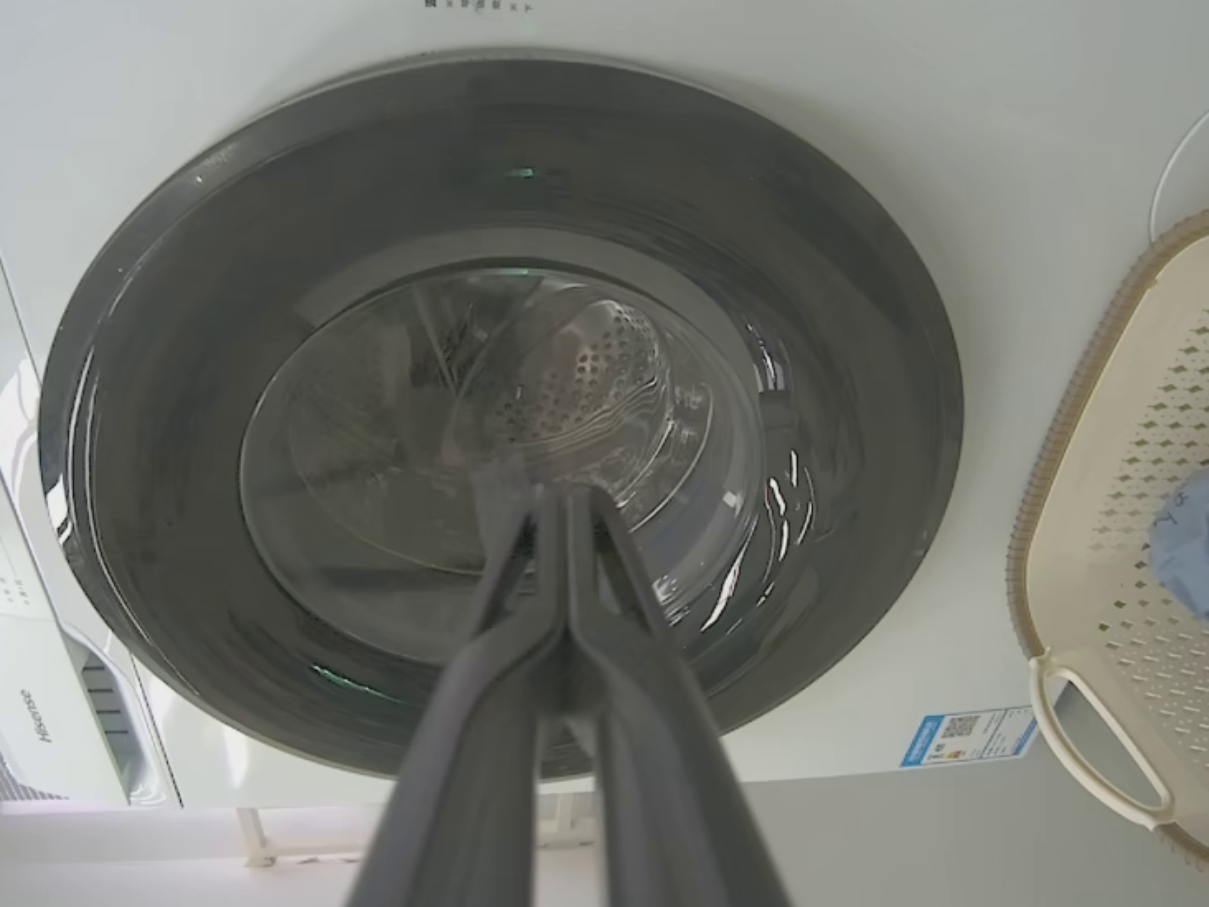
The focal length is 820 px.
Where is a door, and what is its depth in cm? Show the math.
Position in the image: (842, 330)
Edge pixels: (50, 464), (954, 345)
Apparent span = √((954 − 50)² + (464 − 345)²) = 912 px
Real span ≈ 42.3 cm
Distance from the camera = focal length × real span ÷ apparent span = 820 × 42.3 ÷ 912 = 38.0 cm
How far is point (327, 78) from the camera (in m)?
0.337
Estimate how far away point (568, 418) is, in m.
0.484
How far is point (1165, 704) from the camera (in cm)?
42.7
